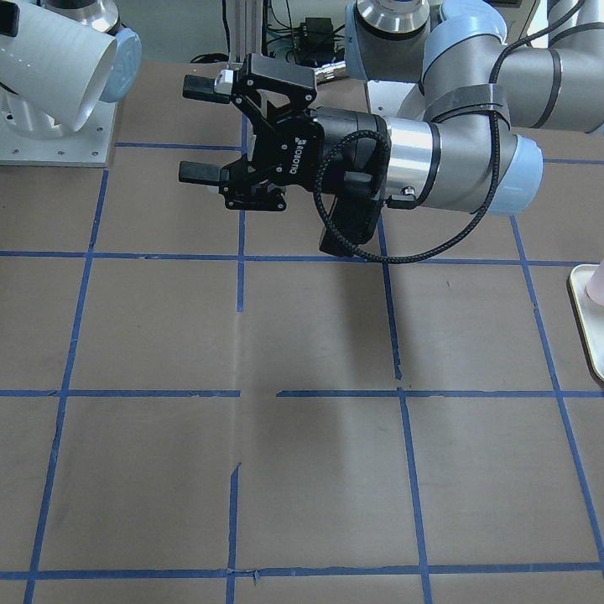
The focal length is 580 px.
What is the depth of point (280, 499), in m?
0.779
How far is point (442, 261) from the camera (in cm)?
98.4
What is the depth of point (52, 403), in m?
0.831
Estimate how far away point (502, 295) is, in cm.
95.5
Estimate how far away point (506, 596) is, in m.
0.735
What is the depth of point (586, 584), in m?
0.745
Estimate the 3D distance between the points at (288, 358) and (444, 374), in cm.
23.7
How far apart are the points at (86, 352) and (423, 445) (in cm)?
50.9
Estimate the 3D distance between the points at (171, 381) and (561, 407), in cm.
57.7
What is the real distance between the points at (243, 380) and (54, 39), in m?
0.542
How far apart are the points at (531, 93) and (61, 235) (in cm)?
74.7
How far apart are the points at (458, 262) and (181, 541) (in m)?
0.614
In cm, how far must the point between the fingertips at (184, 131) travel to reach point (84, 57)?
10.5
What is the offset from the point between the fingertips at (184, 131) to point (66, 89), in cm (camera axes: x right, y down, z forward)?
-7.3, -0.8, -7.7
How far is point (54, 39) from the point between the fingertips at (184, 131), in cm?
12.3
